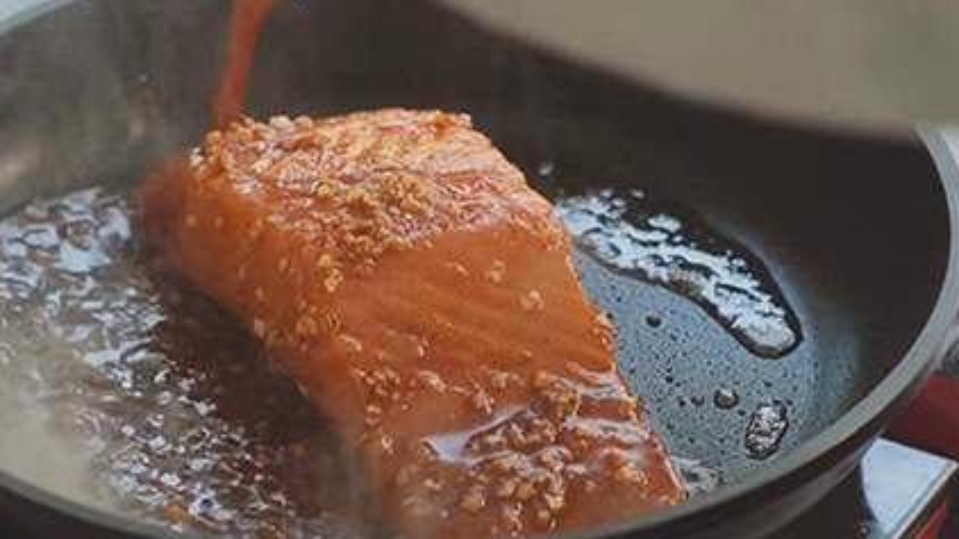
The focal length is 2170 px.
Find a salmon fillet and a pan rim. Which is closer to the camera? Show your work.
Salmon fillet: at (419, 319), depth ≈ 55.3 cm
Pan rim: at (132, 528), depth ≈ 44.9 cm
Compare the depths: 44.9 < 55.3
Closer: pan rim
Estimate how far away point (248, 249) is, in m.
0.59
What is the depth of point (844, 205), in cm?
64.0
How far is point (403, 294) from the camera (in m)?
0.56
